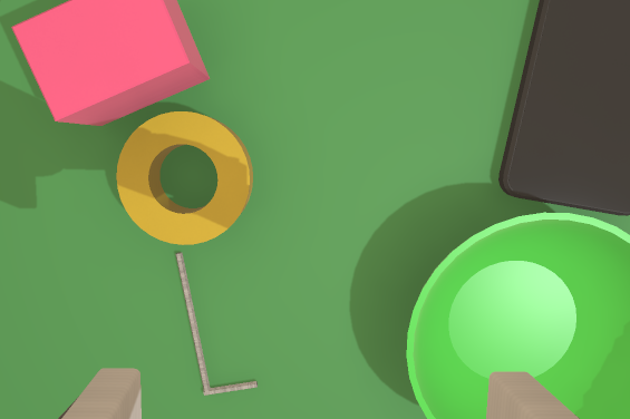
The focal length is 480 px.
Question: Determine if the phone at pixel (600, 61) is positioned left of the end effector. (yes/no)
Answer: no

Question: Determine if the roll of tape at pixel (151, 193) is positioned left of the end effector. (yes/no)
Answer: yes

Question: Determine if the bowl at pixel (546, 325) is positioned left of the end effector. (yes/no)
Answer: no

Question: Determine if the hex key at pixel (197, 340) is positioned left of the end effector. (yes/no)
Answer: yes

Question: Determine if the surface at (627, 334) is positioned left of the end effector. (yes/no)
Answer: no

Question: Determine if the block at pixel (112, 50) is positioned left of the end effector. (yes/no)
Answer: yes

